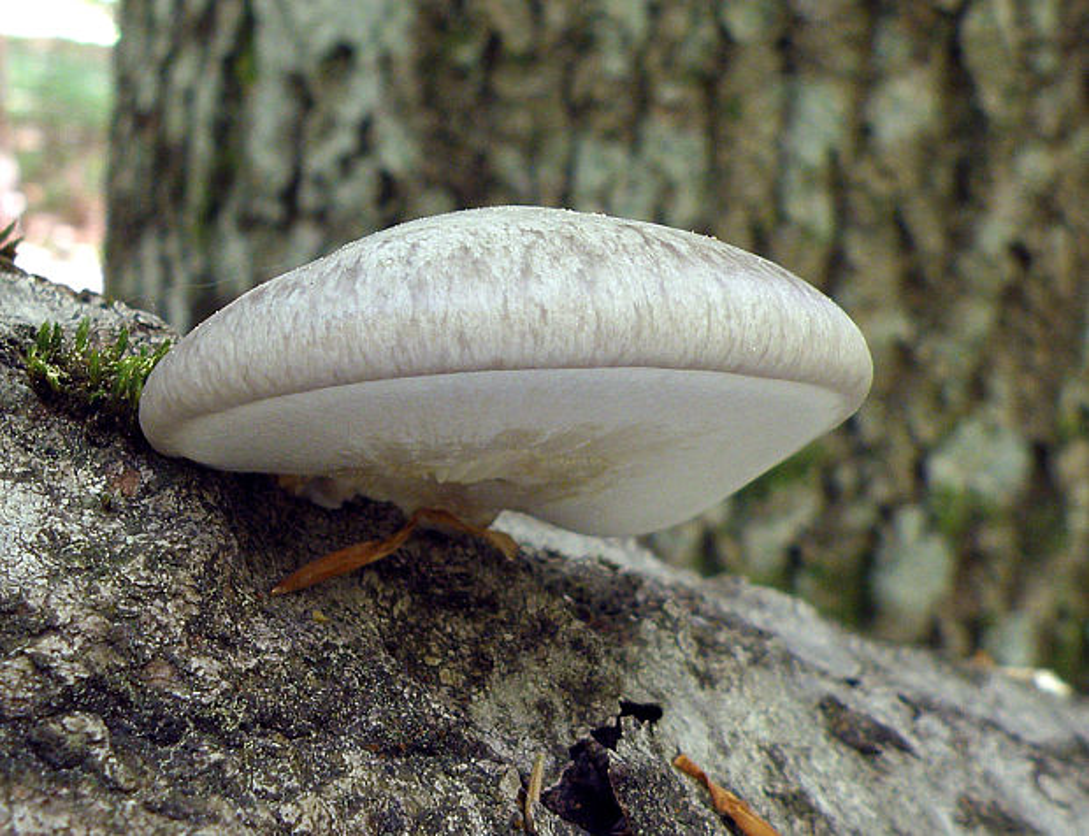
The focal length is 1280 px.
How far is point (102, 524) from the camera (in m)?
0.167
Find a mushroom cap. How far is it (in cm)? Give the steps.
Location: (515, 369)
Opposite edges: (146, 385), (868, 364)
Size in the image = √((868 - 146)² + (385 - 364)²) = 722 px
True size ≈ 8.8 cm
Depth = focal length × true size / size in the image = 1280 × 8.8 / 722 = 15.6 cm
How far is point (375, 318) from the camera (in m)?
0.145
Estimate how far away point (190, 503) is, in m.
0.174
